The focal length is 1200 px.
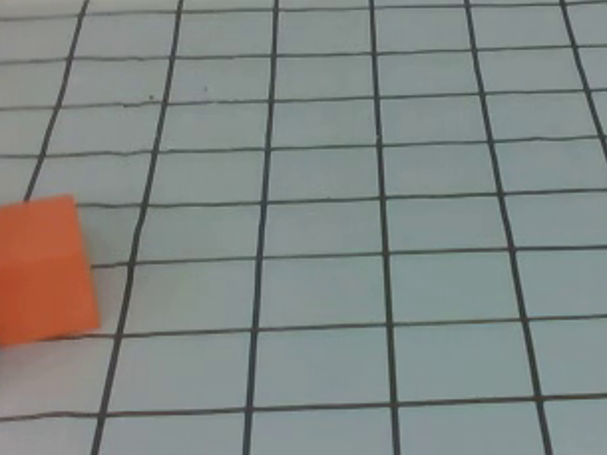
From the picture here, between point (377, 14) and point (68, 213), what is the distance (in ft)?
0.795

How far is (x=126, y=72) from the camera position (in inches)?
22.85

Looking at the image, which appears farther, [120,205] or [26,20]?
[26,20]

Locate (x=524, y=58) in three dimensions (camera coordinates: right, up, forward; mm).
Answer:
(105, 81, 576)

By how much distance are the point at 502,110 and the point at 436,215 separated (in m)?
0.085

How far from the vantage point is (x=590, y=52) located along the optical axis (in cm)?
57.8

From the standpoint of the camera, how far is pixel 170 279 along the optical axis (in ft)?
1.501

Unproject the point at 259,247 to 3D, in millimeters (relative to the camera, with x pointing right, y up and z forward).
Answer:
(-17, -8, 470)

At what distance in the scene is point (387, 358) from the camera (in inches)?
16.41

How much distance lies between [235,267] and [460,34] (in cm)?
20.3

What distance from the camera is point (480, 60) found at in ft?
1.890

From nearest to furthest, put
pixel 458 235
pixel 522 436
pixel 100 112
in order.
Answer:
pixel 522 436 → pixel 458 235 → pixel 100 112

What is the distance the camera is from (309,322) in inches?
17.07

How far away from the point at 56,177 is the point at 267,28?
0.150 meters

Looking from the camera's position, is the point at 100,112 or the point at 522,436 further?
the point at 100,112

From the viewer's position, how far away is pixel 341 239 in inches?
18.60

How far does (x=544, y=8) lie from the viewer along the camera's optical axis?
615mm

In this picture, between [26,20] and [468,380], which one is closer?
[468,380]

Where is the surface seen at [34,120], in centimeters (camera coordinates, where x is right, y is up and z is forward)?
(-11.9, 4.7, 55.0)

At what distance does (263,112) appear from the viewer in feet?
1.800

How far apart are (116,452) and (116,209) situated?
13.4 centimetres

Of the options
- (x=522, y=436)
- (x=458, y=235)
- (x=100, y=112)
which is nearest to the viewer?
(x=522, y=436)

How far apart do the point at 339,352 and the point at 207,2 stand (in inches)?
10.71
